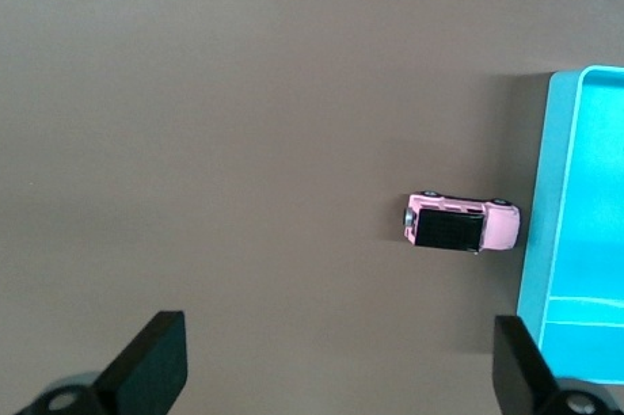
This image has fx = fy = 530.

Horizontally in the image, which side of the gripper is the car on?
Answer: right
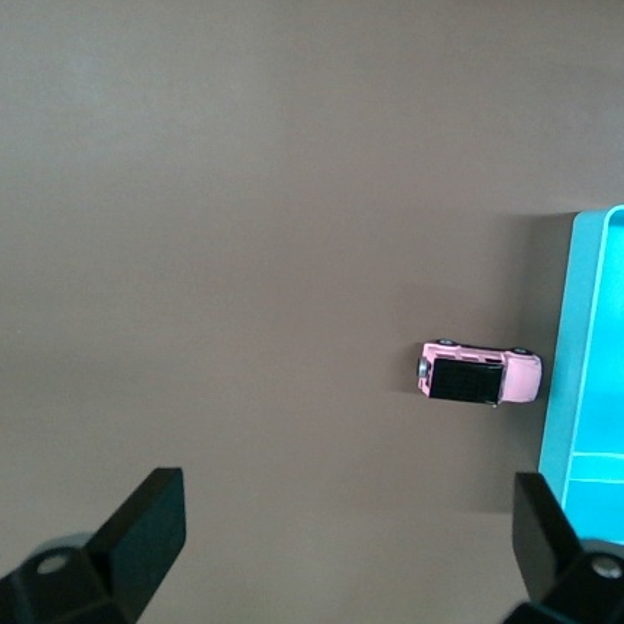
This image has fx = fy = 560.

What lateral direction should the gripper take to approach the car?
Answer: right
